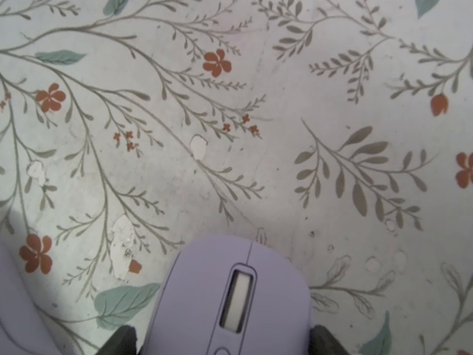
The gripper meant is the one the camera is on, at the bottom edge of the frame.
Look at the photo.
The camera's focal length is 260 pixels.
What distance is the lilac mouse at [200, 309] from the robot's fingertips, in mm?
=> 24 millimetres
